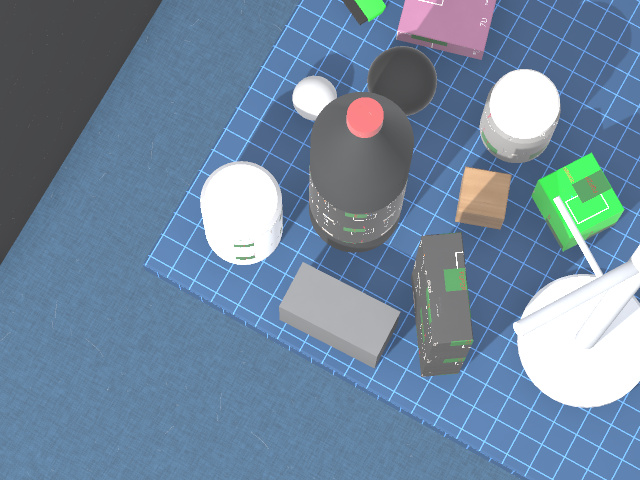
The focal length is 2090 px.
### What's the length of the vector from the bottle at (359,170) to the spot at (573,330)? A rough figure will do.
0.3 m

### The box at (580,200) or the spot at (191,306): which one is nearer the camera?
The box at (580,200)

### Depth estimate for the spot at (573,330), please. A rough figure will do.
2.0 m

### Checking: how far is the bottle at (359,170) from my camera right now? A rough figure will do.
1.7 m

